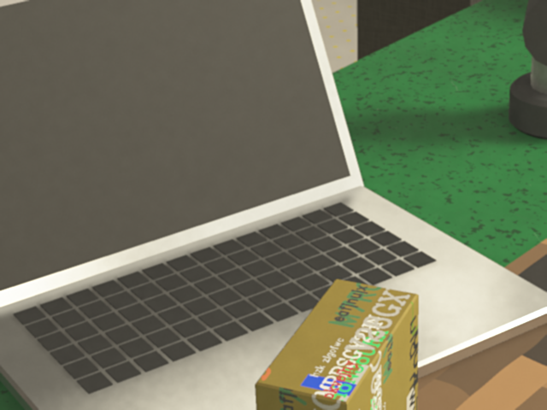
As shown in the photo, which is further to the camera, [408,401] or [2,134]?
[2,134]

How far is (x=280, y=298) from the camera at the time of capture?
861 millimetres

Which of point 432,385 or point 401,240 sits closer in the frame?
point 432,385

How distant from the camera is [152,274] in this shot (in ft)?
2.93

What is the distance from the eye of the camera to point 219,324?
0.83m

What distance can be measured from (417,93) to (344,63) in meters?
2.00

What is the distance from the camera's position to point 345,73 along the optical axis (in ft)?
4.12

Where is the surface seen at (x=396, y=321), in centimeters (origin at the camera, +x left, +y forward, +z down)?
(-4.9, 52.9, 4.7)

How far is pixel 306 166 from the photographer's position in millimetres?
984

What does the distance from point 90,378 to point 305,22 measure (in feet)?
1.13

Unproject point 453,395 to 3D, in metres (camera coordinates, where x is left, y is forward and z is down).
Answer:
(-0.106, 0.777, 0.112)

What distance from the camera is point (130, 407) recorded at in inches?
29.88

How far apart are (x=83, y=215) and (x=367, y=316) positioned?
0.40 meters

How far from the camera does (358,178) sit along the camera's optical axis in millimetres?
1006

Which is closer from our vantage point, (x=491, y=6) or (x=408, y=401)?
(x=408, y=401)

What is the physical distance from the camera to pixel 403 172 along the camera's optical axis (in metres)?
1.06

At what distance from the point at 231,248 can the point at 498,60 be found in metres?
0.46
